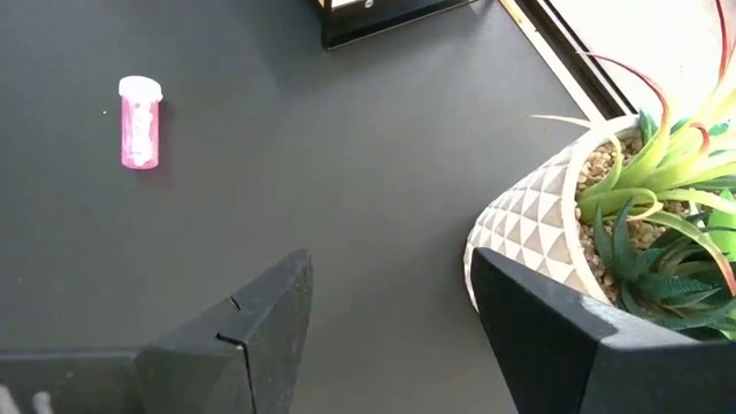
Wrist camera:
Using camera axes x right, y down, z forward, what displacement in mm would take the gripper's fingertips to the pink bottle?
(-174, -102, 159)
